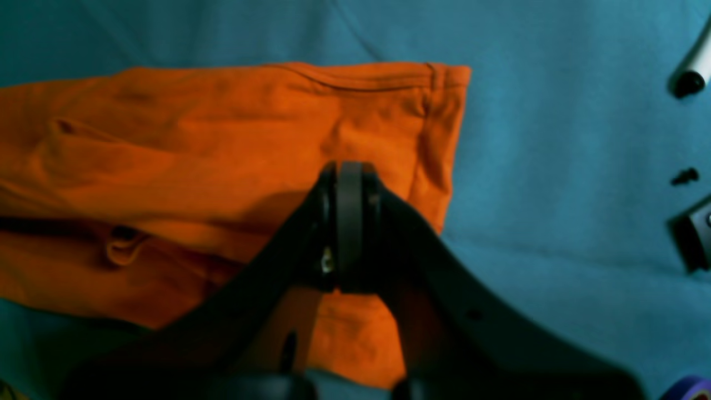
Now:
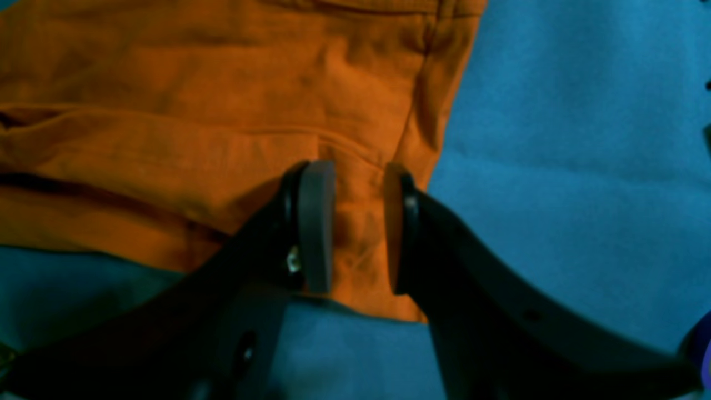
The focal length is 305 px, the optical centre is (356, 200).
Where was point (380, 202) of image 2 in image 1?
hidden
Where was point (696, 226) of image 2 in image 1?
[656, 307]
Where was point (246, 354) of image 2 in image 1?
on the gripper
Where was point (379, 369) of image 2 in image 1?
out of view
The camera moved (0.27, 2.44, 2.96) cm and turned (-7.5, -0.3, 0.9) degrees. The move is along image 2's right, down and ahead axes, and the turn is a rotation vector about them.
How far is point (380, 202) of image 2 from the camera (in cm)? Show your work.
Match in image 1: hidden, so can't triangulate
Estimated depth ≈ 14.3 cm
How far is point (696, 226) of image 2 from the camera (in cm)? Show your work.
Match in image 1: (656, 307)
Lens distortion: too large to triangulate
Estimated depth ≈ 16.3 cm
